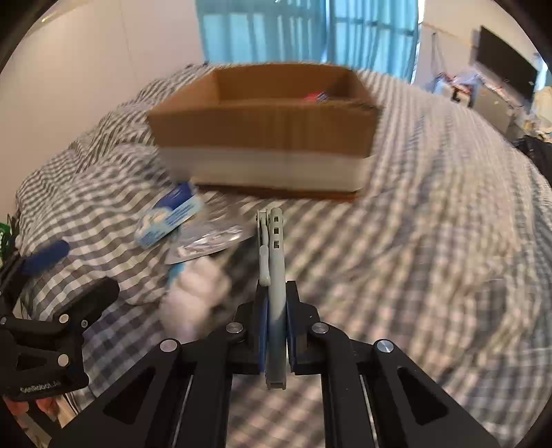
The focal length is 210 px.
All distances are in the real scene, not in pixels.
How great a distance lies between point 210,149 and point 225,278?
111 mm

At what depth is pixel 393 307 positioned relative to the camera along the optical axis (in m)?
0.14

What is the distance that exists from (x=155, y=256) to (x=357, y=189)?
0.20m

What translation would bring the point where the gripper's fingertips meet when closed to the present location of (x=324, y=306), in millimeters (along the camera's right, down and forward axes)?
(35, 19, 19)

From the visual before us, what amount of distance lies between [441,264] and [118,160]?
1.417 feet

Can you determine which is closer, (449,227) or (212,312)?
(212,312)

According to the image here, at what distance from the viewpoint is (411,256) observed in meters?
0.16

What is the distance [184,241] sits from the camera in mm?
150

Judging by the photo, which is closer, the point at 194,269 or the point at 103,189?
the point at 194,269

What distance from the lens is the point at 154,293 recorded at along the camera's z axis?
0.522 ft

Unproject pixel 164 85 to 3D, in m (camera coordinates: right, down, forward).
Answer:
(-0.348, -0.455, 0.483)

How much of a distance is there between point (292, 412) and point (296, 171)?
191 millimetres

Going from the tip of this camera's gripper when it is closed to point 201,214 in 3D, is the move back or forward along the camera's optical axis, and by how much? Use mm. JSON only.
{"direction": "forward", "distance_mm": 53}

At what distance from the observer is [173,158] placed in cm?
18.7

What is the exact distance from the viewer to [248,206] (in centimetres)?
19.9

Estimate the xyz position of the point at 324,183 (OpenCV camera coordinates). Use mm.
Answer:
(46, -44, 189)

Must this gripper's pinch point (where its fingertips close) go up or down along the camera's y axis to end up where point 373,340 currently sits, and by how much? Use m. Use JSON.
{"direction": "down", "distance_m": 0.041}

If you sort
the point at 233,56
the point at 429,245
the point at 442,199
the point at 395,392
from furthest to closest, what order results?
the point at 233,56 > the point at 442,199 > the point at 429,245 > the point at 395,392

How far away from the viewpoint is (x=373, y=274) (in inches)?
6.22

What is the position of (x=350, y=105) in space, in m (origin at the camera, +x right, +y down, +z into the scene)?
(0.053, -0.089, 0.125)

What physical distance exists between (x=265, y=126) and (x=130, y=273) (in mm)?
179

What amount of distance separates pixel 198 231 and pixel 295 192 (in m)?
0.10

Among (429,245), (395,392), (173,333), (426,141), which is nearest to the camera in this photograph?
(395,392)

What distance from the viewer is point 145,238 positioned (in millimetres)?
166

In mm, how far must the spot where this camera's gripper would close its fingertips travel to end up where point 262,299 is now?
31

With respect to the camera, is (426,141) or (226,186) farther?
(426,141)

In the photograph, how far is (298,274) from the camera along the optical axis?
165 millimetres
